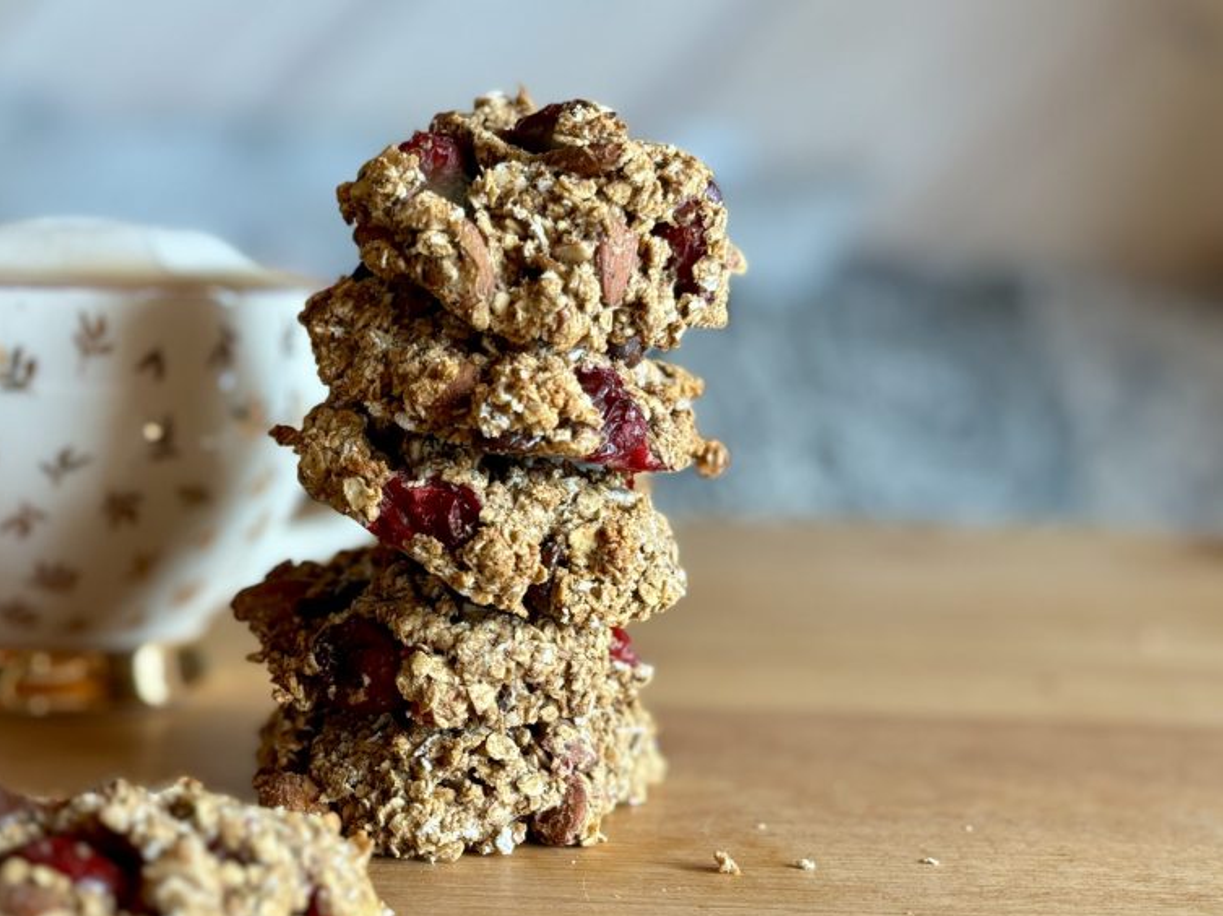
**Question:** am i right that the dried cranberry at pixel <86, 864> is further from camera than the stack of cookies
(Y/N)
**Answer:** N.

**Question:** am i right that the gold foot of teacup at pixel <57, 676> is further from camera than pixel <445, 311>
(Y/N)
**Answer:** Y.

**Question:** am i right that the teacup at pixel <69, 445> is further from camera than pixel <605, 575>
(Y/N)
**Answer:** Y.

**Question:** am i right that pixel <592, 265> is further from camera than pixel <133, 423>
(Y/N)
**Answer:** N.

